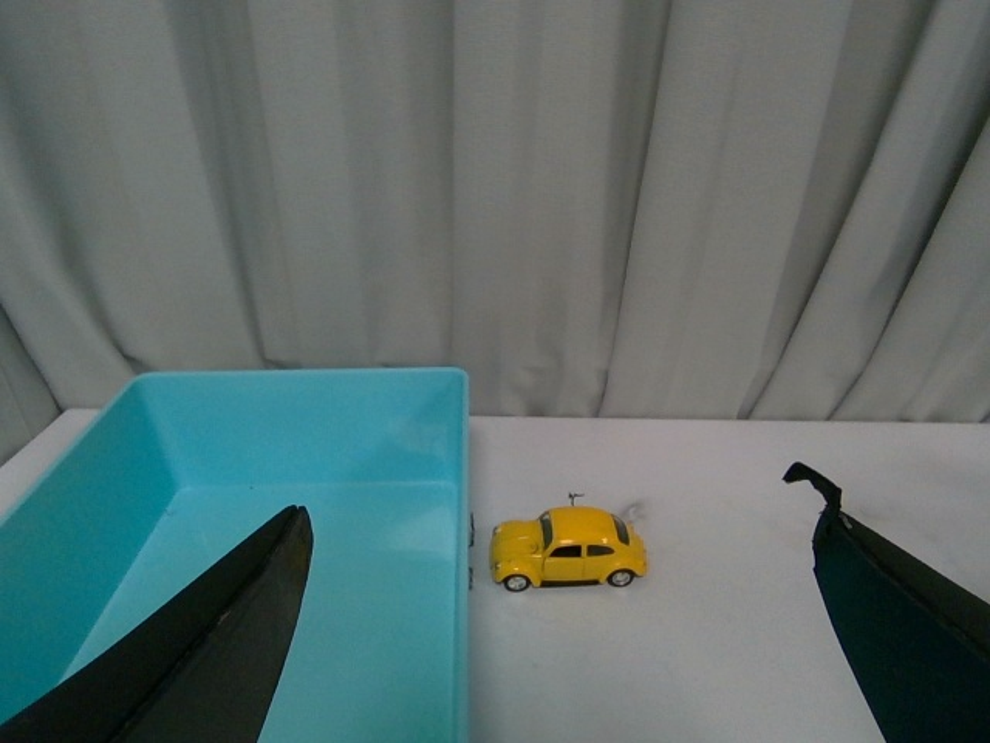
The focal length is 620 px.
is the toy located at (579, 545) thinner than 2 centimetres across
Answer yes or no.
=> no
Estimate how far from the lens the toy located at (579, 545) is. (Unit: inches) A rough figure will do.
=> roughly 16 inches
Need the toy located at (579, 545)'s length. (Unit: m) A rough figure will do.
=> roughly 0.10 metres
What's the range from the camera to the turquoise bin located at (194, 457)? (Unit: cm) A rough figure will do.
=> roughly 48 centimetres
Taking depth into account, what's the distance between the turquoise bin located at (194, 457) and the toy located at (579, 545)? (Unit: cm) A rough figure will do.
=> roughly 30 centimetres
